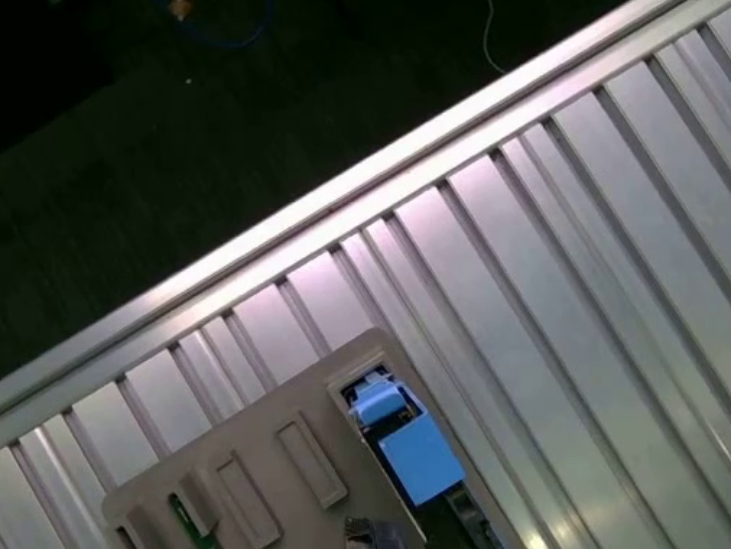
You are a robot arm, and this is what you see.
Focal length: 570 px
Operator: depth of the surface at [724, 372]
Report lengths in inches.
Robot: 14.3 in
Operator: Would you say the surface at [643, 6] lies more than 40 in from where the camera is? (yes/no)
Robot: no
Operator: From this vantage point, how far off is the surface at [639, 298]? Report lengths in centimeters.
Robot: 36.5 cm
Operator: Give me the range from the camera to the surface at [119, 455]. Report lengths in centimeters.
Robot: 34.1 cm
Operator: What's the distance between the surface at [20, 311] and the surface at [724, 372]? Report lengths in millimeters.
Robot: 1172 mm
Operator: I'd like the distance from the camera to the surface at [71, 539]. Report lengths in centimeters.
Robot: 33.4 cm
